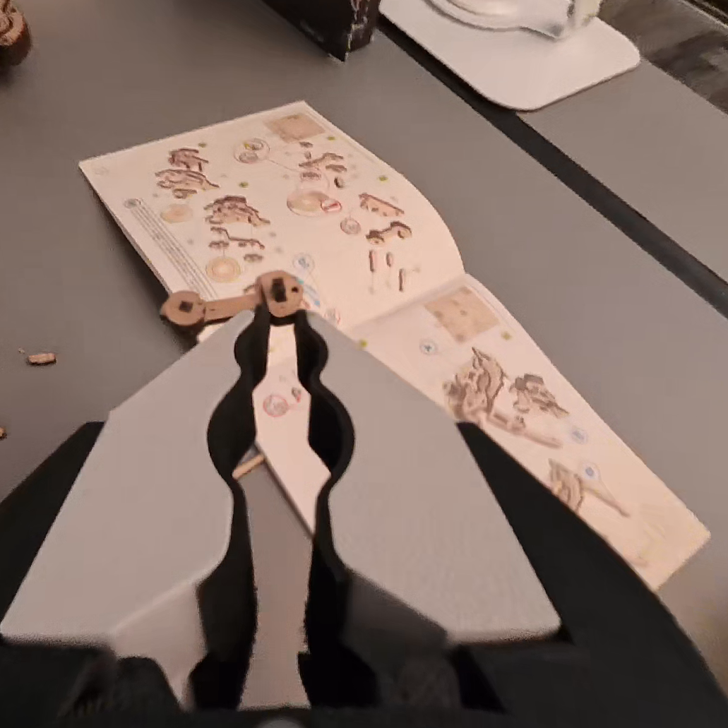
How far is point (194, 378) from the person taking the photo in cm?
10.3

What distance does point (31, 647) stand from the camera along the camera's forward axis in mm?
59

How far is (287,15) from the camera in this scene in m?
0.380

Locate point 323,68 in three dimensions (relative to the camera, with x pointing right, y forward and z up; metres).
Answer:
(-0.030, 0.366, 0.191)

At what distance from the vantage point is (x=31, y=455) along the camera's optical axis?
0.646ft

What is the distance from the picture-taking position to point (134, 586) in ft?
0.217

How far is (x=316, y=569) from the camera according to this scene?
77mm

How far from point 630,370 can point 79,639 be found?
282mm

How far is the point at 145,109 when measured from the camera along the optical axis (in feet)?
1.009

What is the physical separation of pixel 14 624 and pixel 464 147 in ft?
1.150

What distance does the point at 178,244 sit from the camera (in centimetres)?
24.8

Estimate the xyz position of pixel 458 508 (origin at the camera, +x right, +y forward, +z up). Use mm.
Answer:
(12, 82, -20)

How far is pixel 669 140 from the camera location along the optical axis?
1.347ft

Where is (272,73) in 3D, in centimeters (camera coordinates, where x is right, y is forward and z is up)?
(-6.0, 35.0, 18.1)
